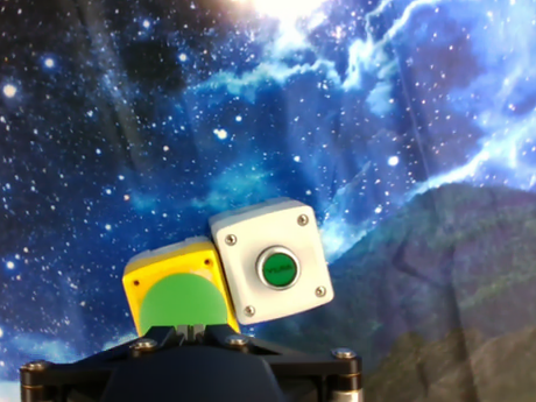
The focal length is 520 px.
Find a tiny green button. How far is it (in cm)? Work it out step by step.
Location: (279, 266)
Opposite edges: (267, 258), (291, 282)
Span in the image = √((291 − 267)² + (282 − 258)²) = 34 px
Real span ≈ 2.3 cm
Depth = focal length × real span / span in the image = 520 × 2.3 / 34 = 35.2 cm
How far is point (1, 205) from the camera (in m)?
0.421
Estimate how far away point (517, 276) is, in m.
0.456
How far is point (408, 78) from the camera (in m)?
0.432
